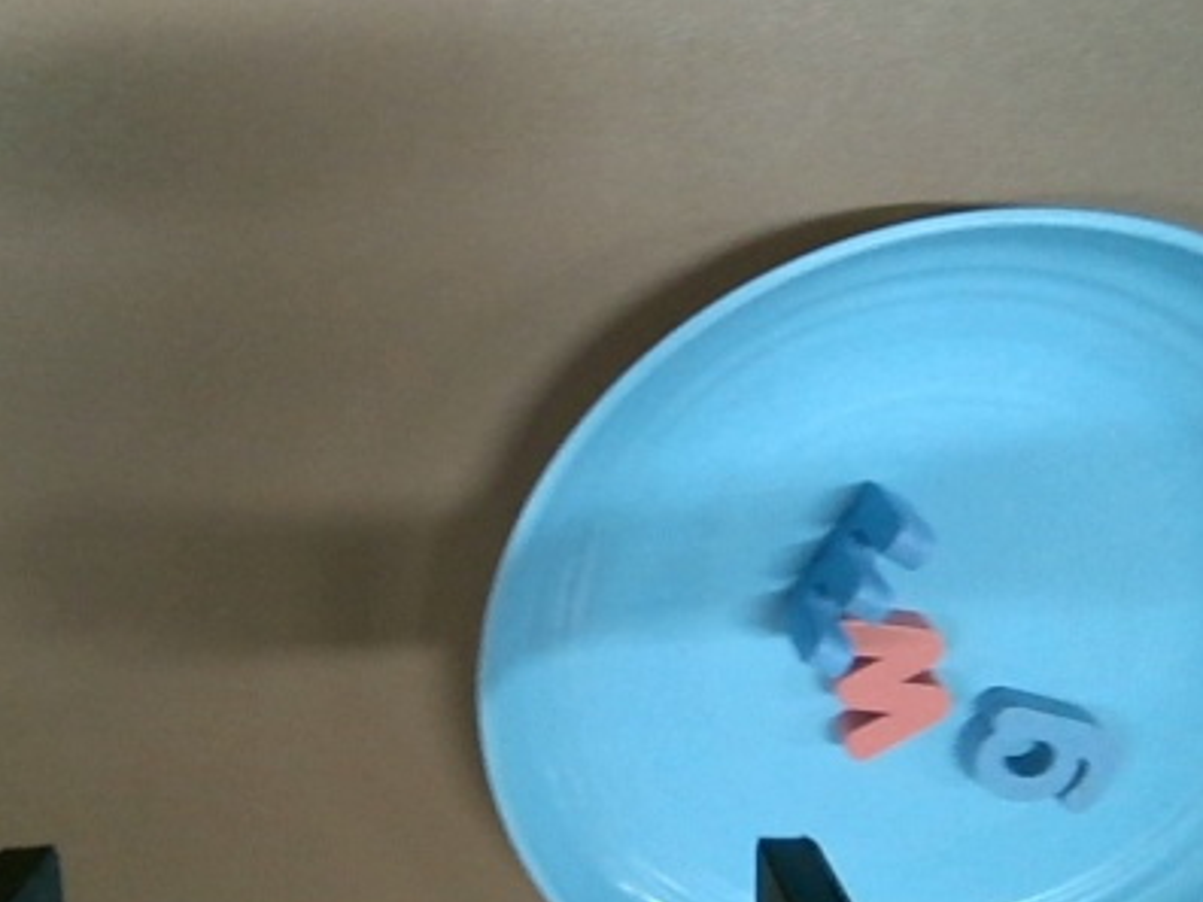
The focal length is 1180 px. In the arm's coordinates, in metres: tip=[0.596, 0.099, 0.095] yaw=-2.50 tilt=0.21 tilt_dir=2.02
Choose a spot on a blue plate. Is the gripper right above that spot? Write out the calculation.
Blue plate: pixel (1174, 472)
Going straight down, the gripper lands at: (453, 562)
Offset right in the image ≈ 0.151 m
Offset up in the image ≈ 0.022 m
Image right, in the arm's axes = (cos(yaw), sin(yaw)) = (cos(-2.50), sin(-2.50)) = (-0.801, -0.598)
Image up, in the arm's axes = (-sin(yaw), cos(yaw)) = (0.598, -0.801)
Move = offset right × image right + offset up × image up = 0.151 × (-0.801, -0.598) + 0.022 × (0.598, -0.801) = (-0.108, -0.108) m
Goal = tip + move = (0.596, 0.099) + (-0.108, -0.108) = (0.488, -0.009) m
Distance to move = √((-0.108)² + (-0.108)²) = 0.153 m
Lined up (within 0.02 m)? 0.153 ≥ 0.02, so no
